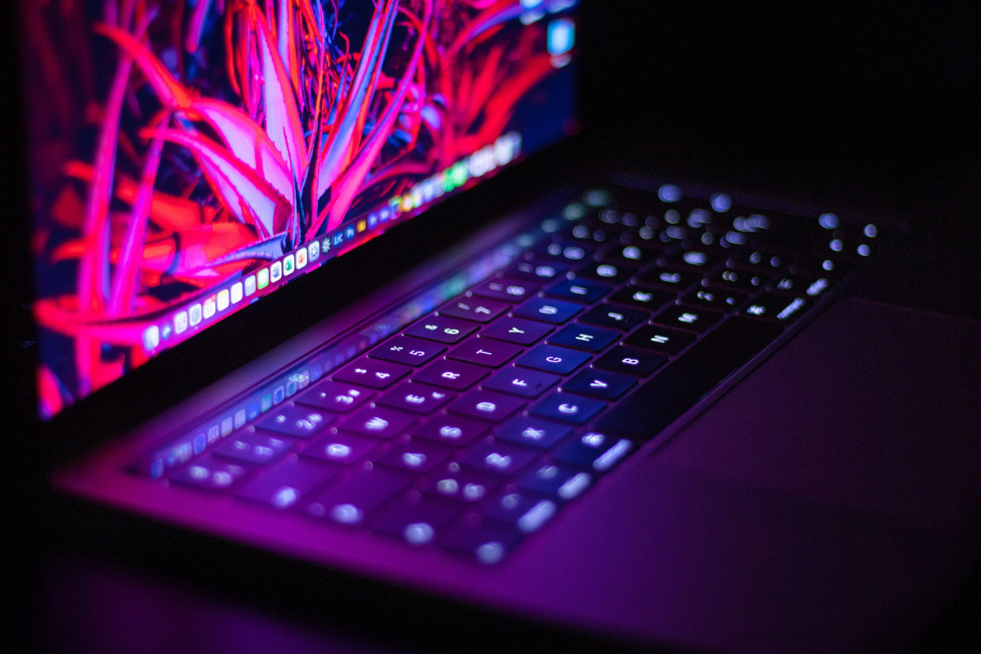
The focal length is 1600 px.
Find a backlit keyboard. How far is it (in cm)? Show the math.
Pixel: (526, 375)
Edge pixels: (149, 475), (873, 227)
Apparent size = sqrt((873 - 149)**2 + (475 - 227)**2) = 765 px
Physical size ~ 25.0 cm
Depth = focal length * physical size / apparent size = 1600 * 25.0 / 765 = 52.3 cm
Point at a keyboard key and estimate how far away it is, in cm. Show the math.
Pixel: (688, 378)
Edge pixels: (602, 431), (771, 324)
Apparent size = sqrt((771 - 602)**2 + (431 - 324)**2) = 200 px
Physical size ~ 6.6 cm
Depth = focal length * physical size / apparent size = 1600 * 6.6 / 200 = 52.8 cm
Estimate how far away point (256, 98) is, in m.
0.513
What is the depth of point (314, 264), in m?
0.557
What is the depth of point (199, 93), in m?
0.489
